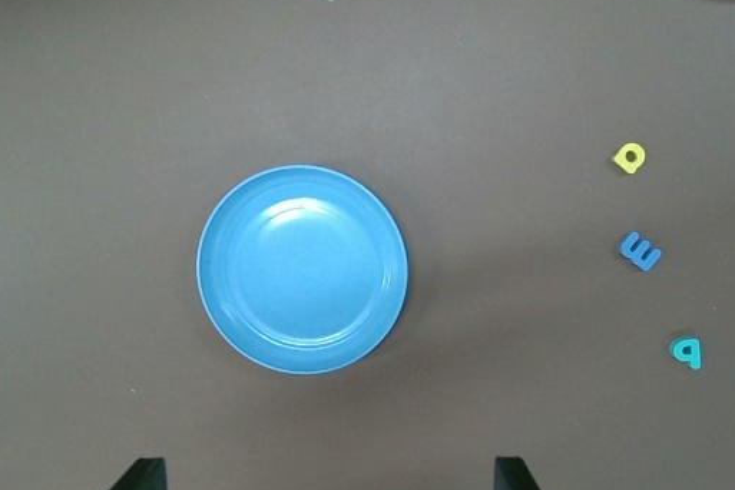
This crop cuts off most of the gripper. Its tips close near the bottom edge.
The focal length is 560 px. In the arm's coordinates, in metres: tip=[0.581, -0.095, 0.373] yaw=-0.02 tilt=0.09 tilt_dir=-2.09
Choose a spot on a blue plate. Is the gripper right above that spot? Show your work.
Blue plate: pixel (300, 252)
Going straight down, the gripper lands at: (372, 260)
Error right in the image ≈ -0.069 m
Error up in the image ≈ 0.009 m
Image right, in the arm's axes = (cos(yaw), sin(yaw)) = (cos(-0.02), sin(-0.02)) = (1.000, -0.020)
Image up, in the arm's axes = (-sin(yaw), cos(yaw)) = (0.020, 1.000)
Move = error right × image right + error up × image up = -0.069 × (1.000, -0.020) + 0.009 × (0.020, 1.000) = (-0.069, 0.010) m
New position = tip + move = (0.581, -0.095) + (-0.069, 0.010) = (0.512, -0.085) m
Distance to move = √((-0.069)² + 0.010²) = 0.070 m
Lined up (within 0.02 m)? 0.070 ≥ 0.02, so no
